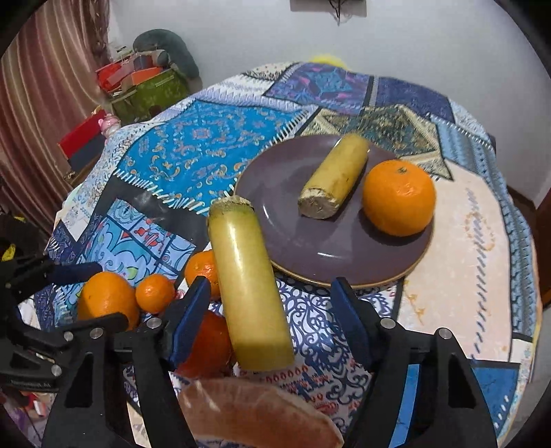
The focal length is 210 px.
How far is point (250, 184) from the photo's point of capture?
208 millimetres

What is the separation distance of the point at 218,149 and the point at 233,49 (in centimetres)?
126.3

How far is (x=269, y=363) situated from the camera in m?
0.10

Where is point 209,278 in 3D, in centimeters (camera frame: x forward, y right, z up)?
(14.0, -4.1, -3.4)

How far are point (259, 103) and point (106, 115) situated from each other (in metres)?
0.80

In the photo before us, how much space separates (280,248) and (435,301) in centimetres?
14.1

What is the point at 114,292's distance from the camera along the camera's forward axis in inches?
4.95

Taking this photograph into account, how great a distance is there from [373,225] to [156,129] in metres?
0.34

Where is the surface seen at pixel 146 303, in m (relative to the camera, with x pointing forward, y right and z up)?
(0.135, -0.093, -0.056)

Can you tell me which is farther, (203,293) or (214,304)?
(214,304)

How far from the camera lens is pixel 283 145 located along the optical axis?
237 mm

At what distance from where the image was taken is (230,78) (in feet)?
1.31

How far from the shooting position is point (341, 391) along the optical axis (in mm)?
101

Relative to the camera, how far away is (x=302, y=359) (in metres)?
0.12

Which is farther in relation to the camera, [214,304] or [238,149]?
[238,149]

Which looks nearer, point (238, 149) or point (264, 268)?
point (264, 268)

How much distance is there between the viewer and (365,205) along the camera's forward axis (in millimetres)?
160
